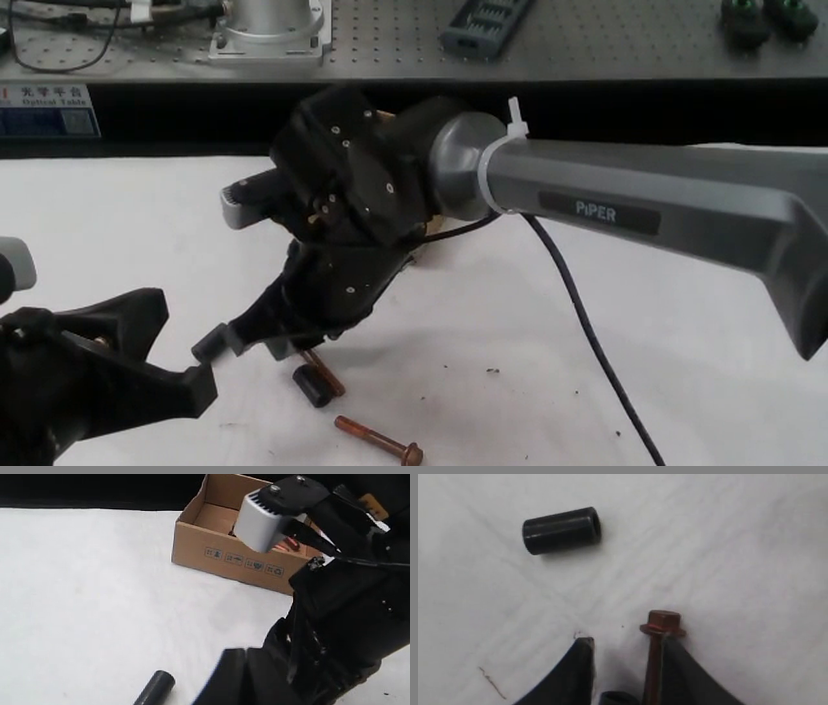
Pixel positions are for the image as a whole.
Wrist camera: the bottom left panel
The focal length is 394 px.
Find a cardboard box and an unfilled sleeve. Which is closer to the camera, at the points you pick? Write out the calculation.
Cardboard box: at (225, 557), depth ≈ 39.7 cm
Unfilled sleeve: at (151, 694), depth ≈ 27.3 cm
Depths: 27.3 < 39.7
Answer: unfilled sleeve
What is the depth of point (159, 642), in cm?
33.0
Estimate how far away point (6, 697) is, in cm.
26.9
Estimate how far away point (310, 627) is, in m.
0.213
